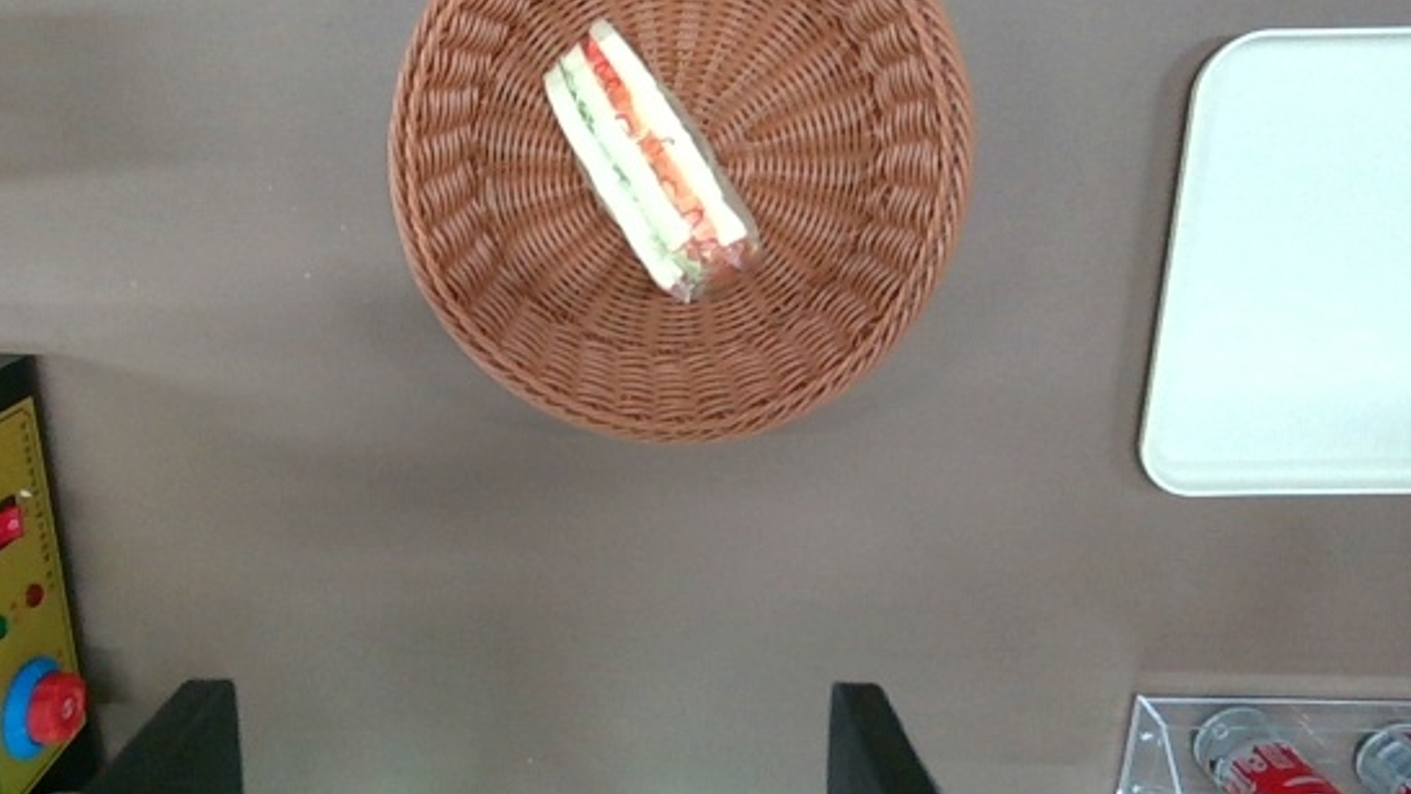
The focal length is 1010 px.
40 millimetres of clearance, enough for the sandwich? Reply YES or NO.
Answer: NO
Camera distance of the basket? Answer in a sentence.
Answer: The picture puts the basket at a depth of 551 millimetres.
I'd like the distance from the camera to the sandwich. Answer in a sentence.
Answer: The camera depth at the sandwich is 464 millimetres.
